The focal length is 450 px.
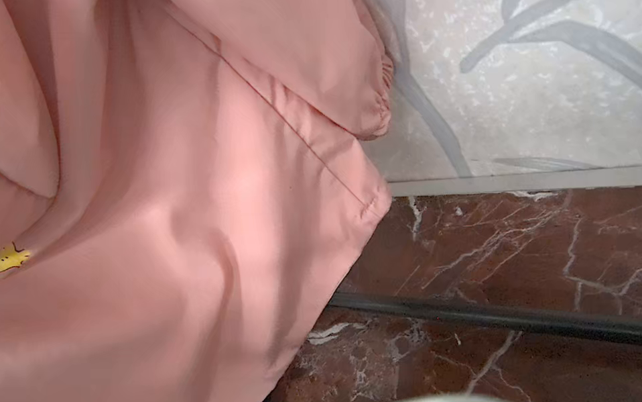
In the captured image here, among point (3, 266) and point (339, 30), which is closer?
point (3, 266)

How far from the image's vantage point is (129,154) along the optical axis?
0.314 m

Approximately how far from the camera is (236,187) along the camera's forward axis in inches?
13.39

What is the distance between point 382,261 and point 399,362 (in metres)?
0.124

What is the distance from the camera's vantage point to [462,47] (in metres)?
0.416

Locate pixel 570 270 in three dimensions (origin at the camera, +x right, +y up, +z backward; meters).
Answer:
(0.215, -0.057, -0.391)

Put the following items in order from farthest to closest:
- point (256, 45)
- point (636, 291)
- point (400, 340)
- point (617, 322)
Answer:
point (400, 340), point (636, 291), point (617, 322), point (256, 45)

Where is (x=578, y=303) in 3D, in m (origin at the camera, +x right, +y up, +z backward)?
(0.211, -0.080, -0.369)

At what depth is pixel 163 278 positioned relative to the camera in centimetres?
34.8

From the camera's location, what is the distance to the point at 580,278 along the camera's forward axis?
0.380m

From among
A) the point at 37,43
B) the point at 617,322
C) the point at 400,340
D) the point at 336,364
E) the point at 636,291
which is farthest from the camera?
the point at 336,364

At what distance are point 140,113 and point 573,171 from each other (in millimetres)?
397

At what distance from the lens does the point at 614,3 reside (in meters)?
0.332

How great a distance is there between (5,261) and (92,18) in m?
0.165

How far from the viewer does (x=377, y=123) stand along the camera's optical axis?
0.421m

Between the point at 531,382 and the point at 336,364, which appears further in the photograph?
the point at 336,364

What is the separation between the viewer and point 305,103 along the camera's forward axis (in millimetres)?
344

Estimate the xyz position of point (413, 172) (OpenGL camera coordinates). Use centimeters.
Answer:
(11.8, 3.1, -59.5)

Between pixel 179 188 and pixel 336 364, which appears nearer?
pixel 179 188

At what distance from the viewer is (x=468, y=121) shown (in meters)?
0.481

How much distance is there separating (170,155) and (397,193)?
1.105 ft

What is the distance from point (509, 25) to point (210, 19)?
0.800ft

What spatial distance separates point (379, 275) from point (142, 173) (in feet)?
0.988
